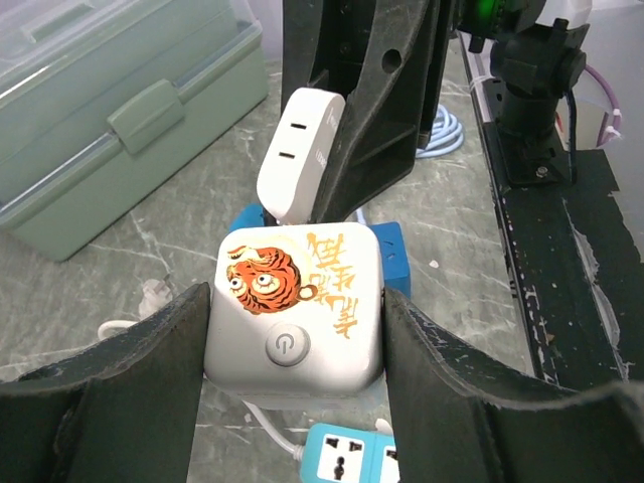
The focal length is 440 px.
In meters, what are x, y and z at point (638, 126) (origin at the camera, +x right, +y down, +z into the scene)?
(0.385, -0.140, 0.527)

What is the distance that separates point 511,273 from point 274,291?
37.9 centimetres

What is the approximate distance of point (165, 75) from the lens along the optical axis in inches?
21.20

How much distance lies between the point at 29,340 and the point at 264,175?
0.483m

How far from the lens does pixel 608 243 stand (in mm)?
442

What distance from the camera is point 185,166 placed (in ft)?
2.074

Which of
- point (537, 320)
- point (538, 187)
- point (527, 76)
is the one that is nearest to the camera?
point (537, 320)

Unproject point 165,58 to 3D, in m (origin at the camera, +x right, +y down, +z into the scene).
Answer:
(-0.192, -0.224, 0.530)

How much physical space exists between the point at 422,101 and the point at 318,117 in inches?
2.53

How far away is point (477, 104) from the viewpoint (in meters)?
0.603

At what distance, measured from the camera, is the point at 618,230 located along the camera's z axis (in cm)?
44.8

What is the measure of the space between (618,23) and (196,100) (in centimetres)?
62.9

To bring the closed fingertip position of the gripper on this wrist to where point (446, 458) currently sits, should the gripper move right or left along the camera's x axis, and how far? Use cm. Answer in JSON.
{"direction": "right", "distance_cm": 3.0}

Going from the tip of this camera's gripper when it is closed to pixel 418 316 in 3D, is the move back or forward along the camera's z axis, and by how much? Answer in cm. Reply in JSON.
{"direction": "back", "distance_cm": 3.3}

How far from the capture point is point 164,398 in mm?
98

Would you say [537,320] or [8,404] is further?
[537,320]

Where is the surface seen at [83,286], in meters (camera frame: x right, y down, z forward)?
(-0.298, 0.056, 0.535)

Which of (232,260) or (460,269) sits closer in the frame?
(232,260)

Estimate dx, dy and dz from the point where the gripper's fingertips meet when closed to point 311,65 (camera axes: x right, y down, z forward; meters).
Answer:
(0.003, -0.095, 0.041)

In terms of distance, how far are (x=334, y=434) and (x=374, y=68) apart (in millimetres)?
292

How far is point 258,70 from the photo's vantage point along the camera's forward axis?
0.644 metres

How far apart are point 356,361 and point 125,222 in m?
0.540

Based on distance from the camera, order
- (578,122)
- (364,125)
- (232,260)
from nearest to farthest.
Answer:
(232,260), (364,125), (578,122)

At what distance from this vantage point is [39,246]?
0.520m

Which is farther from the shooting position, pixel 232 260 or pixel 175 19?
pixel 175 19

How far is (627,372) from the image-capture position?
1.210 feet

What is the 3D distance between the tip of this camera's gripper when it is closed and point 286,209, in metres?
0.036
